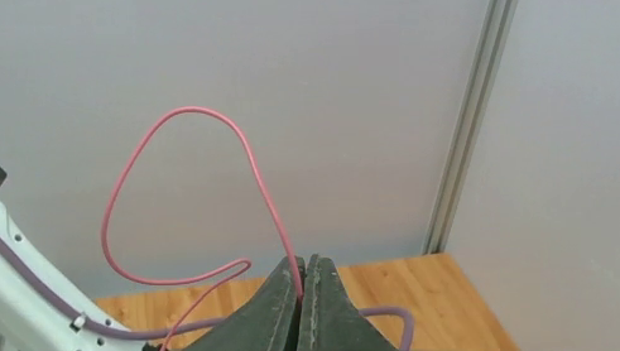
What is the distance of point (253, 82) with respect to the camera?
2.679 ft

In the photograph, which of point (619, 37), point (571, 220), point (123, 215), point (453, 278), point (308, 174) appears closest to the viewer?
point (619, 37)

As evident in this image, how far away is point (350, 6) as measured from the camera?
0.795m

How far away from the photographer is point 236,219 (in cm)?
93.8

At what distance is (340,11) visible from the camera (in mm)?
795

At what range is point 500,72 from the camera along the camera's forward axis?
879mm

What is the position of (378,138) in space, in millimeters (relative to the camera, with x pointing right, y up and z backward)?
(117, 63, -932)

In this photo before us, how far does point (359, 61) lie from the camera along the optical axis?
33.25 inches

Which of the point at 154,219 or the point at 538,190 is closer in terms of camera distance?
the point at 538,190

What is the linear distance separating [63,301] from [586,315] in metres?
0.658

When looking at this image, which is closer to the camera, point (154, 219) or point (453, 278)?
point (154, 219)

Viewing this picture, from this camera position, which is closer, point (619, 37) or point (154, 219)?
point (619, 37)

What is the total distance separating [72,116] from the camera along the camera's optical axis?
0.771m

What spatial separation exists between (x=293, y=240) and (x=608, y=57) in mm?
584

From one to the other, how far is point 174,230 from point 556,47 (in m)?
0.654

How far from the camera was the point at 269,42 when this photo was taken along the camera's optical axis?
79.0cm

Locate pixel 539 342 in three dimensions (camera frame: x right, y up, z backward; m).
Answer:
(0.359, -0.261, -0.822)

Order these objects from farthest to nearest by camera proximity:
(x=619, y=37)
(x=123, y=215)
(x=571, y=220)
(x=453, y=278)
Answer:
1. (x=453, y=278)
2. (x=123, y=215)
3. (x=571, y=220)
4. (x=619, y=37)

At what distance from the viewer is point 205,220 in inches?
36.33

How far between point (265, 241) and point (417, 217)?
30.2 centimetres

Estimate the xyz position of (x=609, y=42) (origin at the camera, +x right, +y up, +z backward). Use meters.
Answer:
(0.372, 0.165, -0.669)

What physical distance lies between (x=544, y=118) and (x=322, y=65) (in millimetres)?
337

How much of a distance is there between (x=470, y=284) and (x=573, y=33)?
1.580 ft
